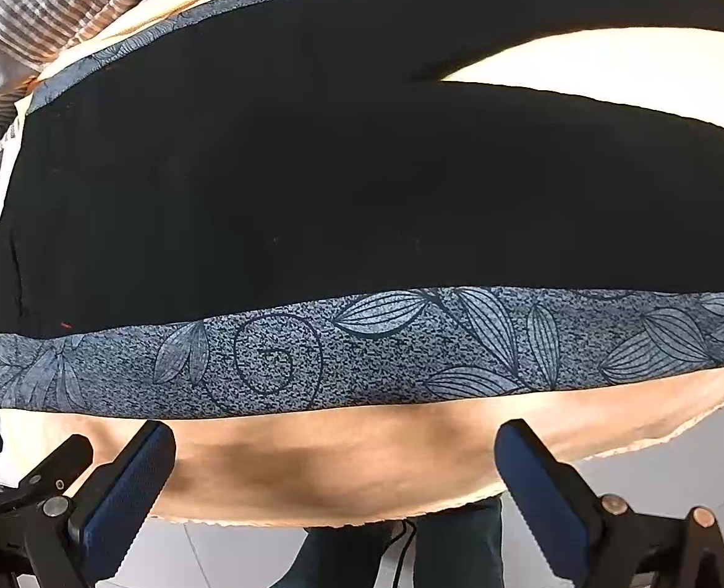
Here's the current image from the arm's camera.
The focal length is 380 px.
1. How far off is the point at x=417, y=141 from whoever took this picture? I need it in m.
0.207 m
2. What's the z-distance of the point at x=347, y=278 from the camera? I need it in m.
0.201 m
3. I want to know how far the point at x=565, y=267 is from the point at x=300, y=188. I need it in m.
0.155 m
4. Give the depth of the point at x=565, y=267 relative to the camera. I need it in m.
0.186 m
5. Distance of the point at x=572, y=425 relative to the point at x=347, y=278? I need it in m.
0.151 m
